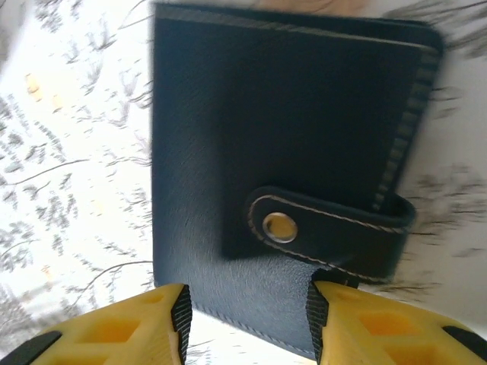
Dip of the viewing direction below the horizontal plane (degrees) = 55
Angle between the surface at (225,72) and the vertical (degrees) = 88
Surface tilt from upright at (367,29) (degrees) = 65
